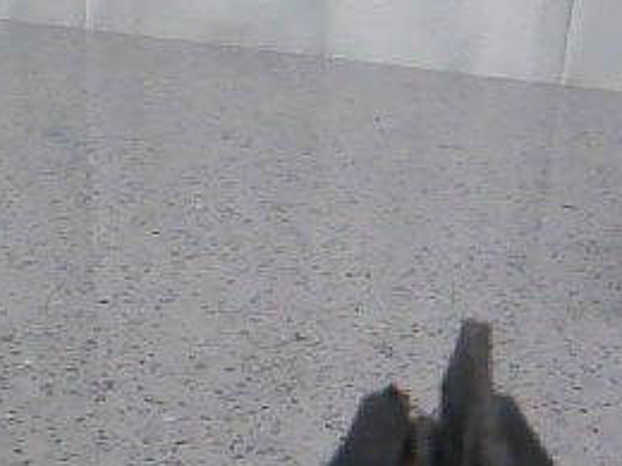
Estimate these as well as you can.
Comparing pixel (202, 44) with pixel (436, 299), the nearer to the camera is pixel (436, 299).
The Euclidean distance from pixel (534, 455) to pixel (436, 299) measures 31.1 centimetres.
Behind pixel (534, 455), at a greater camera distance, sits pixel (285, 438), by 21.6 centimetres.
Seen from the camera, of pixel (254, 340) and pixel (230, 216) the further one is pixel (230, 216).
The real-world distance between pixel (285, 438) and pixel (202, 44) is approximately 50.8 centimetres.
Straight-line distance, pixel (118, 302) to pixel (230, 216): 9.4 centimetres.
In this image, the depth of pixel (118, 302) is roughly 40.0 centimetres.
